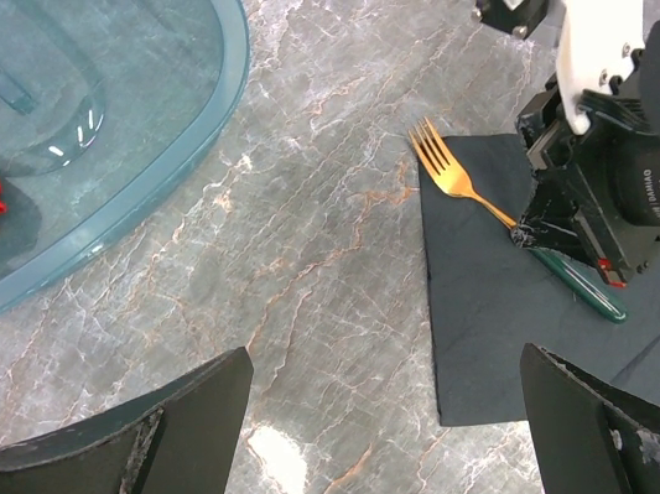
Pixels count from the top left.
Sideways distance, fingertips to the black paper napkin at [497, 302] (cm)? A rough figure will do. Right by 7 cm.
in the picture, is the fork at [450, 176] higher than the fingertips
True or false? True.
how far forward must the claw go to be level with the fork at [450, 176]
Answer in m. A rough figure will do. 0.19 m.
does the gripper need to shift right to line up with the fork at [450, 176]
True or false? True.
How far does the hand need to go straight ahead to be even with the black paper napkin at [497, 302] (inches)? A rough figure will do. 5 in.
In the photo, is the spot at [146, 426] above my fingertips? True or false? False.
